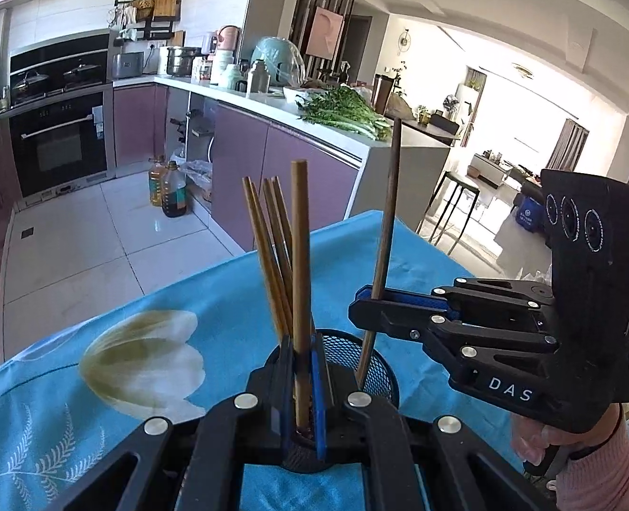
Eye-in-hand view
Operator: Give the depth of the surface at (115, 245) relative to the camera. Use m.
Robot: About 1.36 m.
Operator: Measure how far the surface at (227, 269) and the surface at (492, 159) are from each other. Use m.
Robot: About 5.14 m.
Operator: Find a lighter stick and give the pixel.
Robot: (300, 266)
